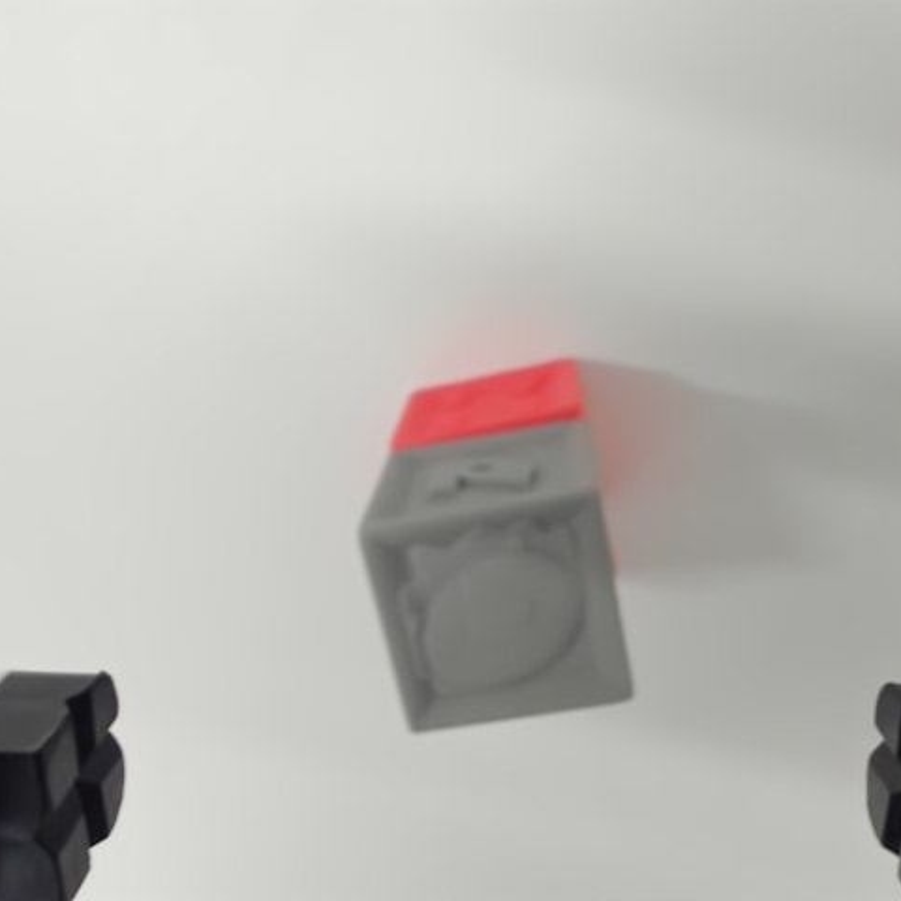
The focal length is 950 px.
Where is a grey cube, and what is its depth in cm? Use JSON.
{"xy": [487, 545], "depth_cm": 21.1}
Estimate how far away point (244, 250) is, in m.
0.291
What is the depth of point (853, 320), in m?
0.295
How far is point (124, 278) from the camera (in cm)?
29.4
